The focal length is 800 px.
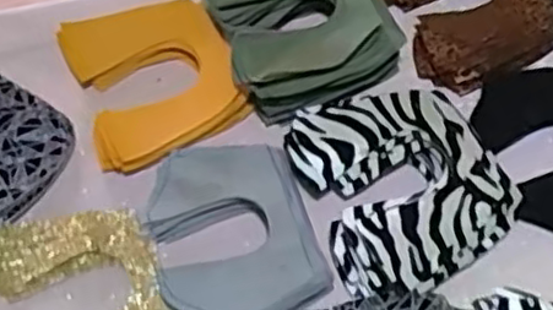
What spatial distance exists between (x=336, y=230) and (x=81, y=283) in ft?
0.680

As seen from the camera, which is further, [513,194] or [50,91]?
[50,91]

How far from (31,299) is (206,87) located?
9.31 inches

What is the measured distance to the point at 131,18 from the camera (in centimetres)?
74.3

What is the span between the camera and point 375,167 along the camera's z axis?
65.0cm

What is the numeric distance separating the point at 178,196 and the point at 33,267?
0.416ft

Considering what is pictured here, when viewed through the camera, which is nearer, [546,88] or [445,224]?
[445,224]

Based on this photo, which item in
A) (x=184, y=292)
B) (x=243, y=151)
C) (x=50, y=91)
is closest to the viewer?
(x=184, y=292)

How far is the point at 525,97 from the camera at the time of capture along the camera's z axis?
71.1 cm

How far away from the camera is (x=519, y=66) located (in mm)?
729

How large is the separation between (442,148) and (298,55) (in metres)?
0.143

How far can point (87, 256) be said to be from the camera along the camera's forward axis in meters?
0.638

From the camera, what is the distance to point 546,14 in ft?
2.408

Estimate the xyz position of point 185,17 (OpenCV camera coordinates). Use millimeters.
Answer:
(-83, -126, 738)

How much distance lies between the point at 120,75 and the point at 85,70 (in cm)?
3.2

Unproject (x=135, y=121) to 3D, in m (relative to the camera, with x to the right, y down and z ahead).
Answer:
(-0.120, -0.028, 0.685)

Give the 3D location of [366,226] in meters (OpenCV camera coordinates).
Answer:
(0.068, 0.054, 0.603)

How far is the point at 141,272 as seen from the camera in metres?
0.618

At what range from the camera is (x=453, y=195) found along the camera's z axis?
0.610 meters

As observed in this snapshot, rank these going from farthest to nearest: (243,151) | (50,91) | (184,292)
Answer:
1. (50,91)
2. (243,151)
3. (184,292)

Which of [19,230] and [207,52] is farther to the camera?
[207,52]

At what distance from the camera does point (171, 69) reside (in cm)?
74.0

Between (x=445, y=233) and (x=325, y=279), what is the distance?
9.7 cm
